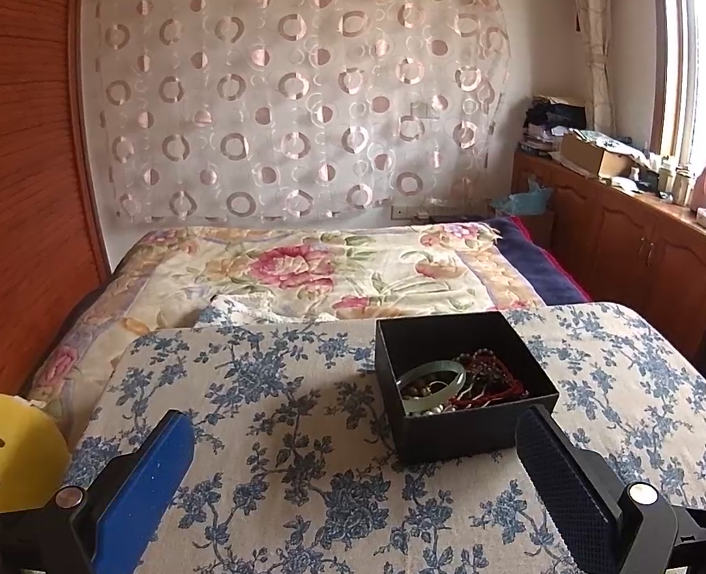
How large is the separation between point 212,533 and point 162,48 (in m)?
2.21

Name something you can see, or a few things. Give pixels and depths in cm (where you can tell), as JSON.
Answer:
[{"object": "black open box", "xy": [478, 429], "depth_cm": 27.9}, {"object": "cluttered wooden counter", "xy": [683, 220], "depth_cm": 108.1}, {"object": "floral quilt", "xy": [318, 272], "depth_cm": 122.8}, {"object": "blue-flowered cloth", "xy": [331, 514], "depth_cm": 25.2}, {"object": "pale green bangle", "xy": [432, 377]}]

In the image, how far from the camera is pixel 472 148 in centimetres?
212.7

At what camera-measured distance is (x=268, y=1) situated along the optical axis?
1643 millimetres

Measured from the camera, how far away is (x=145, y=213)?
2.05m

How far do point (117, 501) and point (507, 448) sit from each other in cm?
31.0

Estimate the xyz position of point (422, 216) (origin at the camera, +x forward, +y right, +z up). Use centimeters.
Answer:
(228.8, 40.1, 40.8)

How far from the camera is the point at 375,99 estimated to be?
1974 millimetres

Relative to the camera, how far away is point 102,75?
1.64 m

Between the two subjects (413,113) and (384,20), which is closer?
(384,20)

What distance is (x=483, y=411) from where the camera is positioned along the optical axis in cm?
27.0

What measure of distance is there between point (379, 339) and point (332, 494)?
0.15 m

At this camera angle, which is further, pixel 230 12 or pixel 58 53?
pixel 230 12

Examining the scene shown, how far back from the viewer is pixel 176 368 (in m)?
0.39

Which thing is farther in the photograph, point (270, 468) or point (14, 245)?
point (14, 245)

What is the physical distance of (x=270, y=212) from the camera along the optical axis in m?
2.18

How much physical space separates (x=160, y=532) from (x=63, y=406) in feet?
1.76

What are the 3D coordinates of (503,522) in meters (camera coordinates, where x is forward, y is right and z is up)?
(0.239, 0.109, -0.169)
